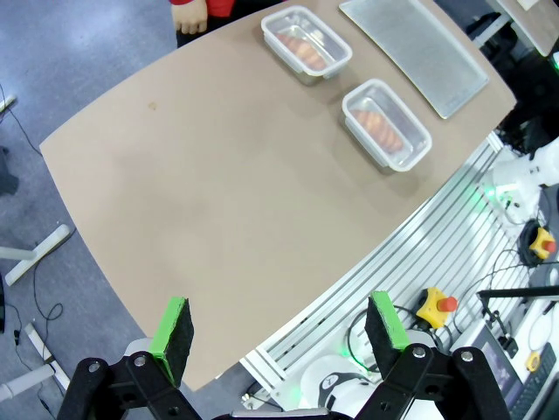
Operator: How far away does the point at x=271, y=171 sit from the point where this was shot?
a) 39.8 centimetres
b) 26.5 centimetres
c) 59.8 centimetres
d) 17.6 centimetres
Robot: c
Operator: Range to the point at x=279, y=334?
a) 42.9 centimetres
b) 107.0 centimetres
c) 67.7 centimetres
Robot: c
Operator: Given the point at x=297, y=219 and the point at x=79, y=292, return the one farther from the camera.
a) the point at x=79, y=292
b) the point at x=297, y=219
Robot: a
Operator: What's the range from the camera to the point at x=300, y=364?
a) 37.4 centimetres
b) 67.2 centimetres
c) 120.6 centimetres
Robot: b
Operator: Farther one, the point at x=341, y=195 or the point at x=488, y=163?
a) the point at x=488, y=163
b) the point at x=341, y=195
Robot: a
Operator: what is distance between the point at x=271, y=171 and the point at x=279, y=334
a) 57.6 centimetres
b) 35.9 centimetres
Robot: b
